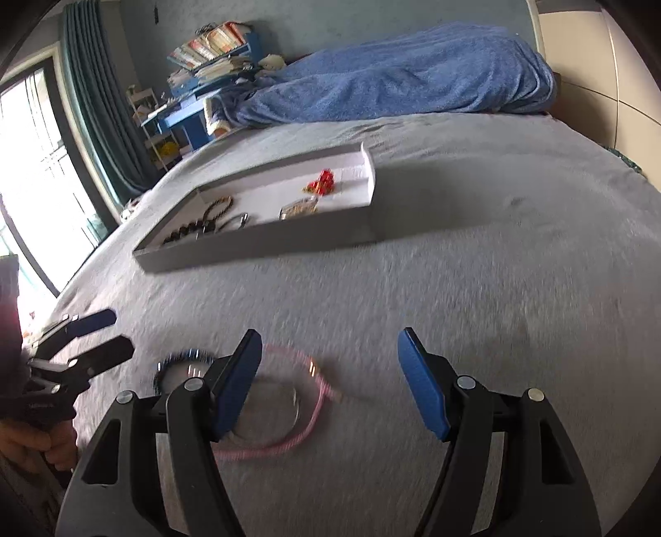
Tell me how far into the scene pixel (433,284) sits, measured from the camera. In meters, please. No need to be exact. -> 0.16
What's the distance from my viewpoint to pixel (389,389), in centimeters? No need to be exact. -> 12
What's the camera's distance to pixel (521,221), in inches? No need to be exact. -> 7
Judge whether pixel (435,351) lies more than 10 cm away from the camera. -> yes
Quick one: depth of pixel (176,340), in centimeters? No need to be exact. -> 18
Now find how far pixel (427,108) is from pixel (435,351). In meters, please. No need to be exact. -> 0.82
